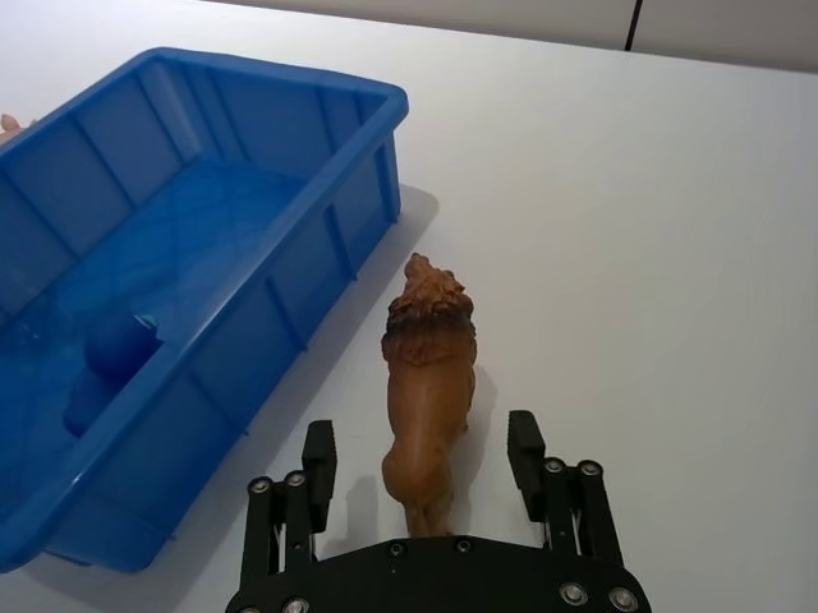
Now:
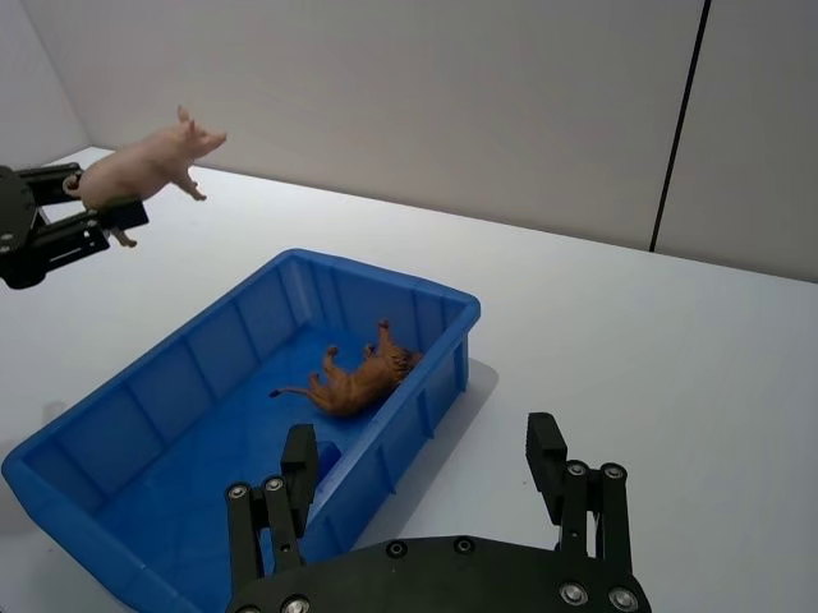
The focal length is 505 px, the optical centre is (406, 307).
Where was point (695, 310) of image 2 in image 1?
[680, 114]
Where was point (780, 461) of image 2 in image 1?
[779, 277]
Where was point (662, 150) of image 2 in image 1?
out of view
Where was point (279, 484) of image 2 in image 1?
on the gripper
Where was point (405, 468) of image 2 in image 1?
[321, 317]
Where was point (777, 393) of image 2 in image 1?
[777, 201]
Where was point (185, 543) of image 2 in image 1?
[37, 430]
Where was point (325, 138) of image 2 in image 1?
out of view
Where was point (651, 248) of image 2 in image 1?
[627, 47]
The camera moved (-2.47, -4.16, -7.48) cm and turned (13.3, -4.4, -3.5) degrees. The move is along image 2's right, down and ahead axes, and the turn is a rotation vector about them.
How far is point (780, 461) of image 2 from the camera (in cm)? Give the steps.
Match in image 1: (779, 277)
Lens distortion: small
Corrected for the turn = (779, 277) rotated by (-13.3, 4.4, 3.5) degrees = (848, 423)
Disparity in x = 848 − 780 = 68 px
Pixels from centre = 848 − 406 = 442 px
Depth = (focal length × move right − pixels from centre × move ahead) / disparity = (505 × (-2.47) − 442 × (-7.48)) / 68 = (-1247.35 − (-3306.16)) / 68 = 2058.81 / 68 = 30.3 cm
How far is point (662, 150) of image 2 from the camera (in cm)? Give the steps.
Match in image 1: out of view, so can't triangulate
Depth ≈ 43.2 cm
